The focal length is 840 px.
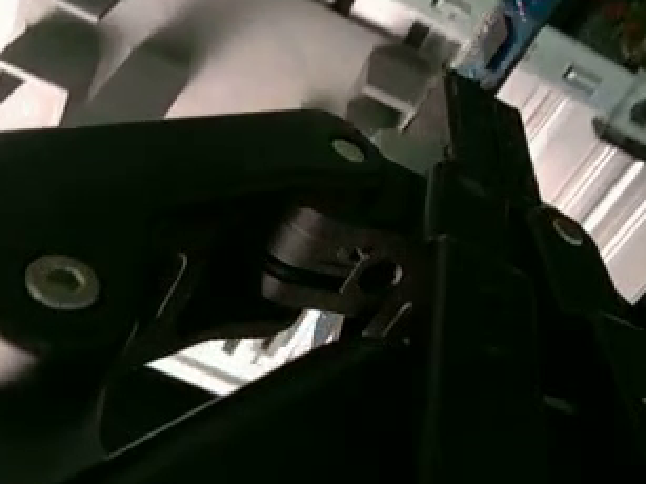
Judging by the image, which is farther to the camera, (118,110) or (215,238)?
(118,110)

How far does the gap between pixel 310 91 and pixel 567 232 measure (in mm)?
316

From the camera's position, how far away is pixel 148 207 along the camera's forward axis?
90mm

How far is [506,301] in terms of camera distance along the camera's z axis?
0.310 feet

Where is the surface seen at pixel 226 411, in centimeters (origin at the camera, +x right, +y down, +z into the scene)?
(-0.9, 1.5, 7.8)

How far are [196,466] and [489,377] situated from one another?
0.03 m

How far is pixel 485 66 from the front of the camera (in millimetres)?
163

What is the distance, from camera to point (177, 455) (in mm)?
72

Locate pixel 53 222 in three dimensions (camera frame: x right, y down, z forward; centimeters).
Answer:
(-2.6, -0.2, 8.3)

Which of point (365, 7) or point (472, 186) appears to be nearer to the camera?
point (472, 186)

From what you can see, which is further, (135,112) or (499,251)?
(135,112)

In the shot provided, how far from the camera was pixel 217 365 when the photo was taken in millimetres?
560

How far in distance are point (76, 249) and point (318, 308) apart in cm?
4.1

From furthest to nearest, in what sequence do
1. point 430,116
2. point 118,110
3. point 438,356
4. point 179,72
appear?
point 179,72 > point 118,110 > point 430,116 > point 438,356

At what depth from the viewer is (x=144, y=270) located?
0.08 meters

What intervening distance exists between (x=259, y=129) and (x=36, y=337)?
46 millimetres

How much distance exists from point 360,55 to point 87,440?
35.8 cm

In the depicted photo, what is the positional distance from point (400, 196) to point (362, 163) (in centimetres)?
1.3

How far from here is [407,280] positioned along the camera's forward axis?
0.11 metres

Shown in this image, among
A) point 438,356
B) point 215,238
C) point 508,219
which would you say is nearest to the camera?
point 438,356

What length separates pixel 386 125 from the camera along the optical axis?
40.6 centimetres

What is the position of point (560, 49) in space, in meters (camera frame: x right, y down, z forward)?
(0.068, -0.055, 0.230)

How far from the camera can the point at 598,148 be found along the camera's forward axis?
0.43 metres
